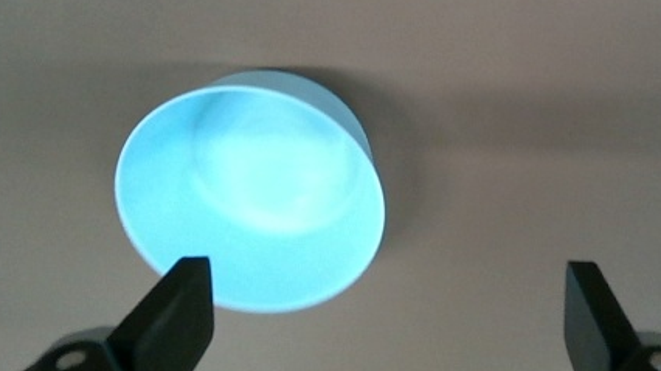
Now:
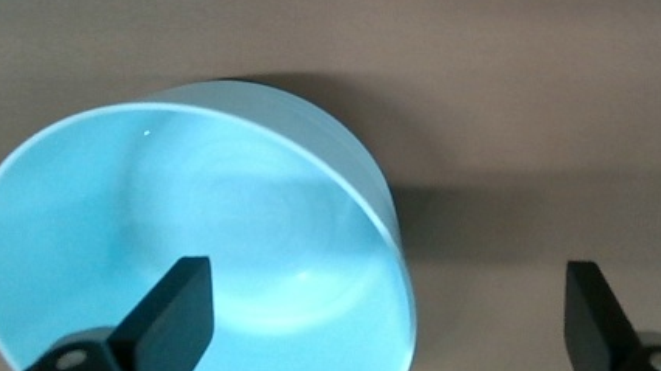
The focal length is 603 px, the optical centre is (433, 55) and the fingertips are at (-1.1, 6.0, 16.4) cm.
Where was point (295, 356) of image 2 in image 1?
[302, 246]
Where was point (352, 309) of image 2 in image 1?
[343, 214]
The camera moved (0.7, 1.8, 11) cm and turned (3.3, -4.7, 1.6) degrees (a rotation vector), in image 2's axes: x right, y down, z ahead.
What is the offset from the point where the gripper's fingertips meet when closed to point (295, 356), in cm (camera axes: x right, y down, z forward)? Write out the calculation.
In image 1: (302, 246)
Lens distortion: small
With the camera's turn undone = (302, 246) rotated by (-3.3, 4.7, -1.6) degrees = (357, 285)
Parallax in y = 285 - 356 = -71 px
Pixels from centre = 285 - 55 = 230 px
Depth = (focal length * move down - pixels from centre * move ahead) / parallax = (603 * 1.8 - 230 * 11) / (-71) = (1085.4 - 2530) / (-71) = -1444.6 / (-71) = 20.3 cm
Right of the camera = (x - centre x) * depth / focal length = (295 - 433) * 20.3 / 603 = -4.6 cm
Down from the camera = (y - centre y) * depth / focal length = (356 - 55) * 20.3 / 603 = 10.1 cm
From the fingertips = (right, down, depth) - fingertips = (-4.6, 10.1, 20.3) - (-1.1, 6.0, 16.4) = (-3.5, 4.1, 3.9) cm
If I closed now, would that point be between the fingertips? no
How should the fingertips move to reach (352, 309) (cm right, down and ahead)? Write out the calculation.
In image 1: (343, 214)
Lens distortion: small
With the camera's turn undone = (343, 214) rotated by (-3.3, 4.7, -1.6) degrees = (397, 252)
Parallax in y = 252 - 309 = -57 px
Pixels from centre = 252 - 55 = 197 px
Depth = (focal length * move down - pixels from centre * move ahead) / parallax = (603 * 1.8 - 197 * 11) / (-57) = (1085.4 - 2167) / (-57) = -1081.6 / (-57) = 19.0 cm
Right of the camera = (x - centre x) * depth / focal length = (352 - 433) * 19.0 / 603 = -2.6 cm
Down from the camera = (y - centre y) * depth / focal length = (309 - 55) * 19.0 / 603 = 8.0 cm
From the fingertips = (right, down, depth) - fingertips = (-2.6, 8.0, 19.0) - (-1.1, 6.0, 16.4) = (-1.5, 2.0, 2.6) cm
If I closed now, would that point be between the fingertips? no
